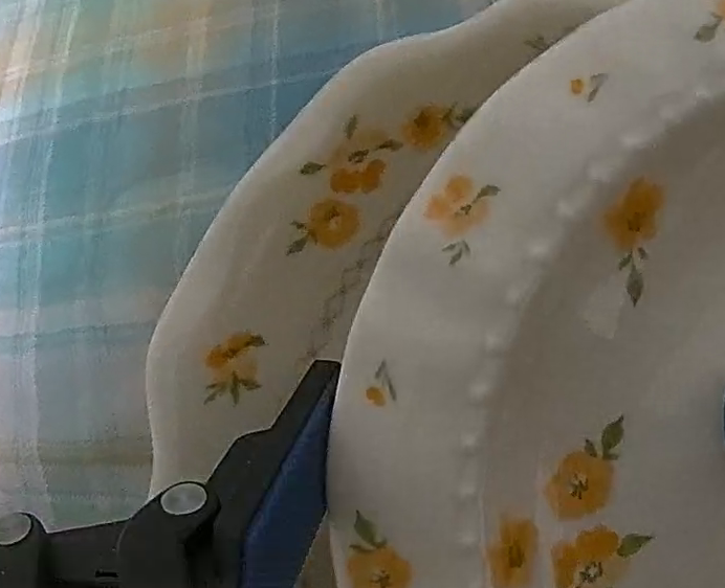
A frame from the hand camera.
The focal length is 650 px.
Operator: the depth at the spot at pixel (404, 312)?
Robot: About 10.0 centimetres
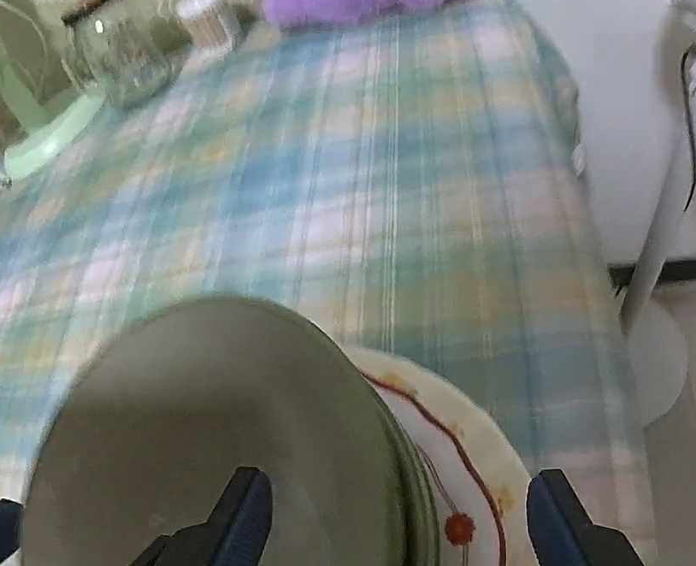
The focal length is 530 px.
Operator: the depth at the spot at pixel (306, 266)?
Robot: About 31.5 centimetres
